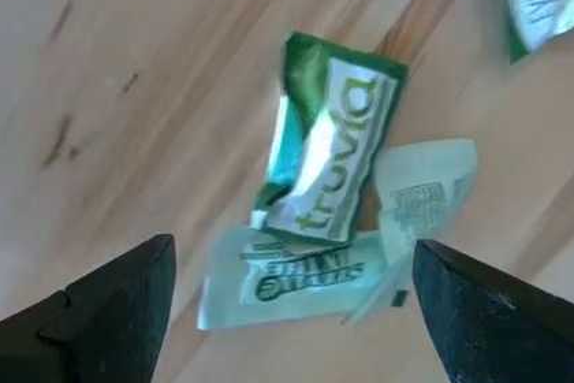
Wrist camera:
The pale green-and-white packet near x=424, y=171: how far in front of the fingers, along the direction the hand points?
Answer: 2.9 centimeters
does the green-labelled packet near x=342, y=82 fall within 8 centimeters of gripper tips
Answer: Yes
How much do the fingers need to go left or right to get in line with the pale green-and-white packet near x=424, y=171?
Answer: Right by 3.8 centimeters
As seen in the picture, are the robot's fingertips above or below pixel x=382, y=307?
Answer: Above
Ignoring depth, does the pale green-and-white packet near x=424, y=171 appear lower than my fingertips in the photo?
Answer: No
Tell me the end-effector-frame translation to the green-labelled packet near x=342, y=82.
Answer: Right by 1.0 centimeters, up by 4.1 centimeters, forward by 1.8 centimeters
